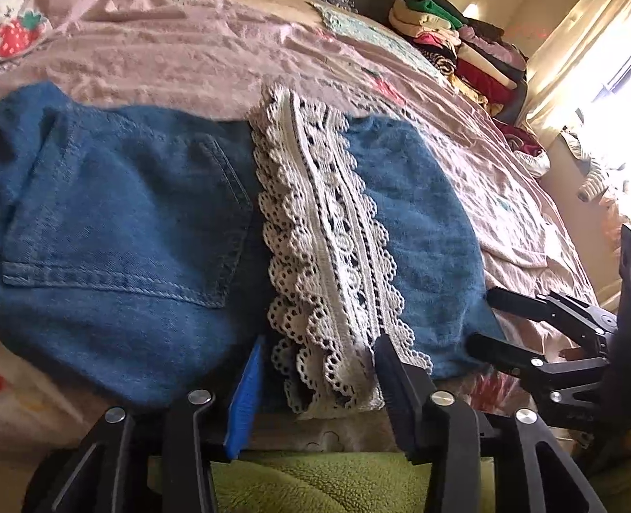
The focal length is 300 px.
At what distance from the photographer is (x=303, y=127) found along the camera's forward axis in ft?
0.56

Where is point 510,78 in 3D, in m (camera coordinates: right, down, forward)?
(1.285, -1.201, 1.369)

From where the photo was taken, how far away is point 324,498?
7.1 centimetres

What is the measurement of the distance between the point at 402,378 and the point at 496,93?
2098 millimetres

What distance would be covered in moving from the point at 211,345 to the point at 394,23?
83.99 inches

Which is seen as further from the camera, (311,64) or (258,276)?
(311,64)

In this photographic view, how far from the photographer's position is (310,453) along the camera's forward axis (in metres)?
0.11

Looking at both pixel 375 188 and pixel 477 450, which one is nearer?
pixel 477 450

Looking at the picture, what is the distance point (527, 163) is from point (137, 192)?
68.29 inches

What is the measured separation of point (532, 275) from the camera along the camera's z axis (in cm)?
27.5

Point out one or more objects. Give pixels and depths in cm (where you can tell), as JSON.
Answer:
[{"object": "green fleece sleeve", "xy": [285, 504], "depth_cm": 6.6}, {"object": "white lace hem", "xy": [323, 260]}, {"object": "pink strawberry bedspread", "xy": [179, 58], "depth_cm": 22.5}]

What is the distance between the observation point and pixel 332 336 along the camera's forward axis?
0.11 metres

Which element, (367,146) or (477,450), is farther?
(367,146)

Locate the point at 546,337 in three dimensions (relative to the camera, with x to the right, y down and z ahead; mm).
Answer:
(235, 79, 223)

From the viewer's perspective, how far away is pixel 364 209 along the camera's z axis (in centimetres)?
16.7

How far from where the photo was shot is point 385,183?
195 mm

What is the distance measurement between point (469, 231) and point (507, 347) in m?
0.10

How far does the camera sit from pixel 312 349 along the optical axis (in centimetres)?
11.1
